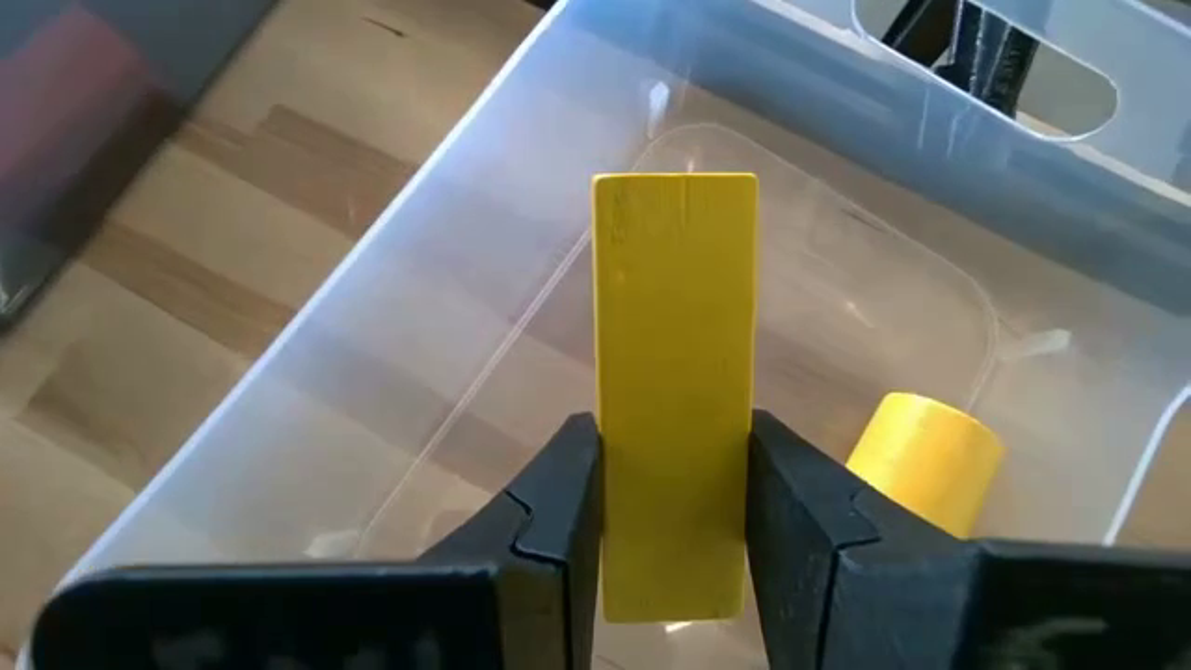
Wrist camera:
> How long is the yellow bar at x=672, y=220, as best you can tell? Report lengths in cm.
7.1 cm
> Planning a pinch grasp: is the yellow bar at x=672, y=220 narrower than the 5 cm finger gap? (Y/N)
Y
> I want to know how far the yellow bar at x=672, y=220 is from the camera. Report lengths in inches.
3.6 in
